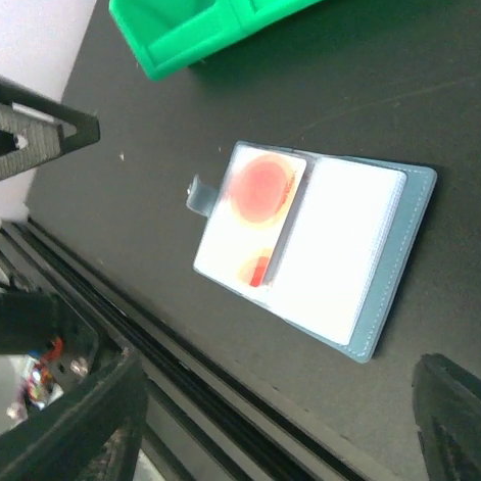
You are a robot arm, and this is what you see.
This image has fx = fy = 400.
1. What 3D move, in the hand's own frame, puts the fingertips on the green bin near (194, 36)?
left: 6.6 cm, up: 7.7 cm and forward: 27.6 cm
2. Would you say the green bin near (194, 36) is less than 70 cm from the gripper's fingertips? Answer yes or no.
yes
